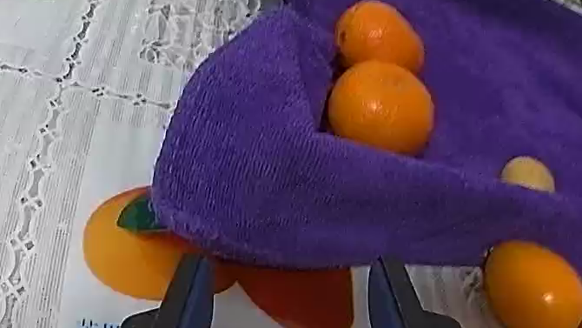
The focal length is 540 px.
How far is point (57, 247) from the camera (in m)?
0.14
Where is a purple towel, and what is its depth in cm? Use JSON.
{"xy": [253, 179], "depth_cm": 15.0}
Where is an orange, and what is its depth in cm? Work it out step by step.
Pixel: (378, 104)
Opposite edges: (332, 89), (432, 120)
Span in the image = √((432 - 332)² + (120 - 89)²) = 105 px
Actual span ≈ 4.0 cm
Depth = focal length · actual span / span in the image = 540 · 4.0 / 105 = 20.6 cm
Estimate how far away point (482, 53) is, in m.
0.31
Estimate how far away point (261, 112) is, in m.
0.15
